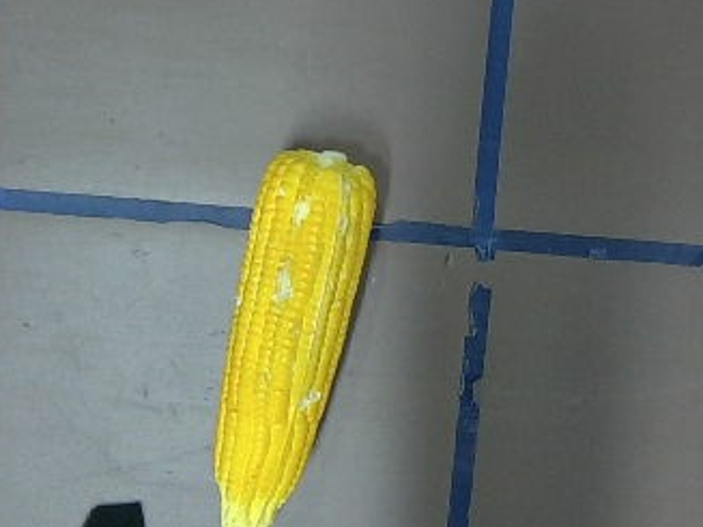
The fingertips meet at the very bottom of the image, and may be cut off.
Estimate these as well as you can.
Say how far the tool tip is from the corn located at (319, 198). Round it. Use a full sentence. From the fingertips, the distance to the corn comes to 0.26 m.
